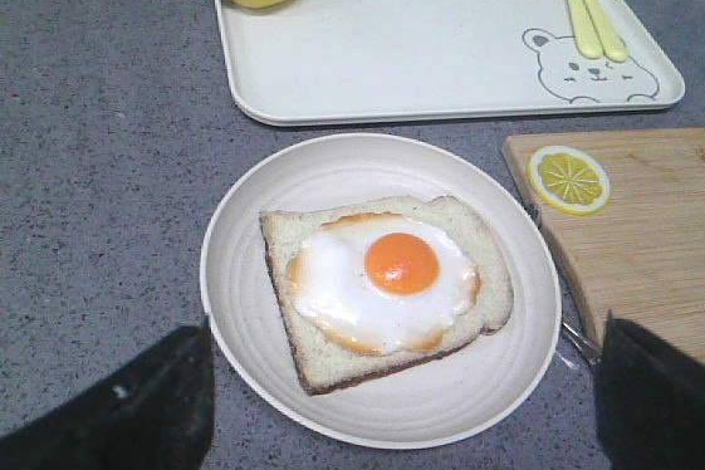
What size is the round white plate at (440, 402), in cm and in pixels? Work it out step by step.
True size ≈ 19.5 cm
Opposite edges: (216, 208), (543, 372)
Size in the image = √((543 - 216)² + (372 - 208)²) = 366 px
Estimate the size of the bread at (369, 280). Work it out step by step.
True size ≈ 13.5 cm
Opposite edges: (280, 306), (497, 244)
Size in the image = √((497 - 280)² + (306 - 244)²) = 226 px
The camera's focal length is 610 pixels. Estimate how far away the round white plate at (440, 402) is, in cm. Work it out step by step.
Depth = focal length × true size / size in the image = 610 × 19.5 / 366 = 32.5 cm
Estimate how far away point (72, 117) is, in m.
0.386
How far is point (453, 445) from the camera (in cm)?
31.5
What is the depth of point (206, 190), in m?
0.375
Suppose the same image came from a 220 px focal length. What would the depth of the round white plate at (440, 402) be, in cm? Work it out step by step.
Depth = focal length × true size / size in the image = 220 × 19.5 / 366 = 11.7 cm
